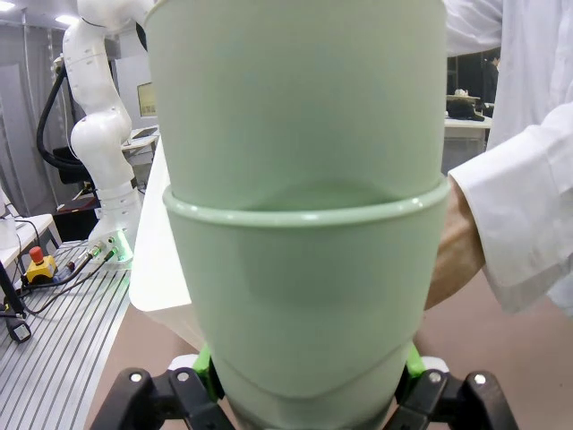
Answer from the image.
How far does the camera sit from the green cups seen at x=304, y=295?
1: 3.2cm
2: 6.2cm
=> 2
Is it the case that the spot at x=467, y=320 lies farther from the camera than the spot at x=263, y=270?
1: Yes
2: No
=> 1
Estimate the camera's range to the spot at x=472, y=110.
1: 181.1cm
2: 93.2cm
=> 1
